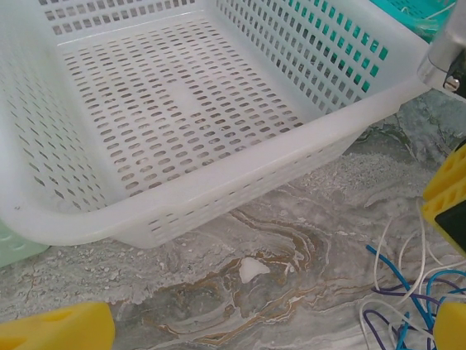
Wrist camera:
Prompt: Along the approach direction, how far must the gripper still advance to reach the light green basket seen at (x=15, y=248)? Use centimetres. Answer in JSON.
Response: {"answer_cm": 10.3}

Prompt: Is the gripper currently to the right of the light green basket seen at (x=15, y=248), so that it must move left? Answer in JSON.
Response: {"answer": true}

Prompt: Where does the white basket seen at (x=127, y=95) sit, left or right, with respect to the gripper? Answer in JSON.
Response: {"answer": "left"}

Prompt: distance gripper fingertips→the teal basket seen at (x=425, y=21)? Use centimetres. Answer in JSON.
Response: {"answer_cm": 24.7}

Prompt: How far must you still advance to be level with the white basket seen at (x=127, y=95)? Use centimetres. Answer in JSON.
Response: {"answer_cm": 26.1}

